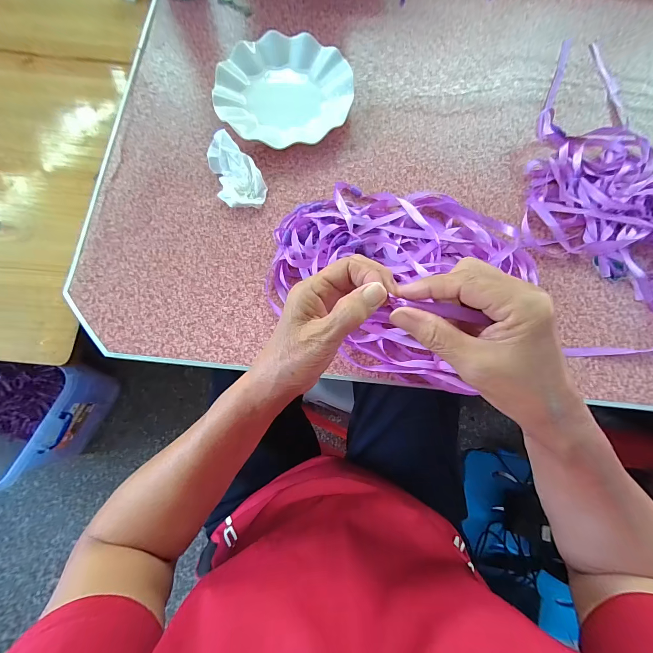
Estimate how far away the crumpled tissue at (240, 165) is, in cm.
39.2
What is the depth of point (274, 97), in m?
0.413
